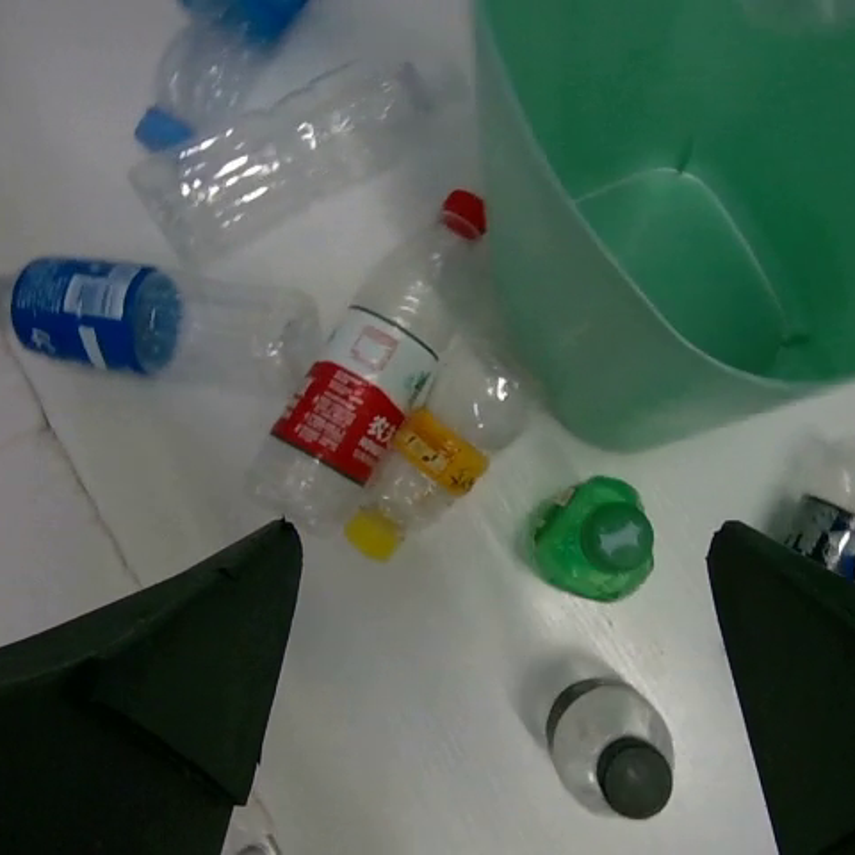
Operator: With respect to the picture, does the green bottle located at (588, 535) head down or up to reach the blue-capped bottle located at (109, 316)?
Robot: up
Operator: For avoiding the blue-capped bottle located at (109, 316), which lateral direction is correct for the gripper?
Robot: right
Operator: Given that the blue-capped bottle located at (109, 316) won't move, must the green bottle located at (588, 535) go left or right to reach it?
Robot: left
